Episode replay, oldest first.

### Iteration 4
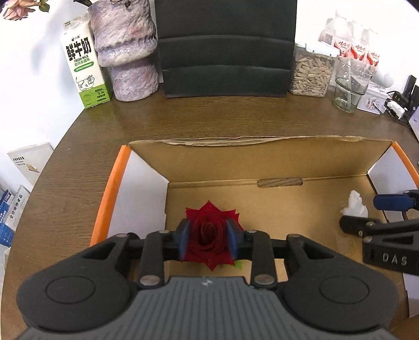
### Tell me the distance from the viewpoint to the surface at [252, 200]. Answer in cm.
around 21 cm

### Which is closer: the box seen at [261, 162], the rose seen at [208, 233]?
the rose

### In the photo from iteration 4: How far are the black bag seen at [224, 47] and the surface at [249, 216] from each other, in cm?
around 30 cm


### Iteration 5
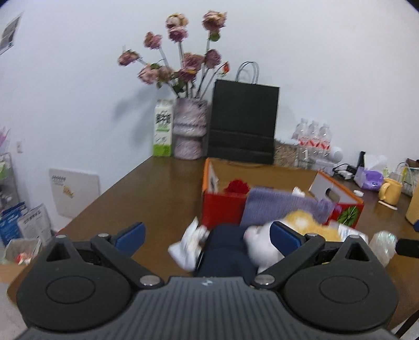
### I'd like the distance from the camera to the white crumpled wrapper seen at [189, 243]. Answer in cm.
around 24 cm


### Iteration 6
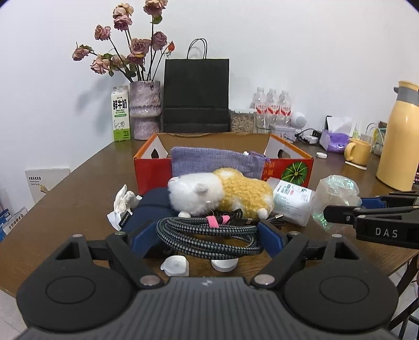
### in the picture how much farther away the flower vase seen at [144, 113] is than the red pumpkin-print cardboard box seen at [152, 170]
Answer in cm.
around 39 cm


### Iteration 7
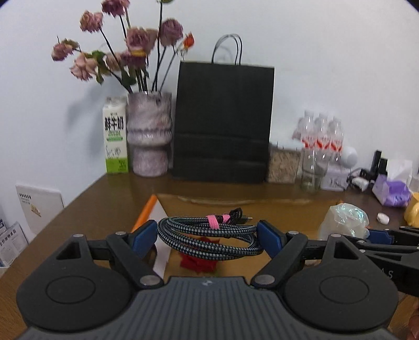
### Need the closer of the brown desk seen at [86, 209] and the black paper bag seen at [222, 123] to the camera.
the brown desk

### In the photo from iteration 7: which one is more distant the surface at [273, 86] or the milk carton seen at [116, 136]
the milk carton seen at [116, 136]

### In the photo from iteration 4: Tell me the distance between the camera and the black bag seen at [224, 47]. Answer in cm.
around 30 cm

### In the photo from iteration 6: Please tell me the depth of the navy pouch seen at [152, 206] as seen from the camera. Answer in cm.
around 26 cm

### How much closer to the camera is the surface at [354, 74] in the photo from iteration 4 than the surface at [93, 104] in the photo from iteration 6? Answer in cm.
45 cm

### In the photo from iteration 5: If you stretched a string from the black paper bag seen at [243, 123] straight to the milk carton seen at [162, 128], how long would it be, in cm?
around 32 cm

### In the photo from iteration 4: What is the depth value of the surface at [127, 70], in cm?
around 33 cm

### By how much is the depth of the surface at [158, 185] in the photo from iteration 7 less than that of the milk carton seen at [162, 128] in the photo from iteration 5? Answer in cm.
24 cm

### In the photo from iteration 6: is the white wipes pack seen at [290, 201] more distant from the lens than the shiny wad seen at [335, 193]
yes

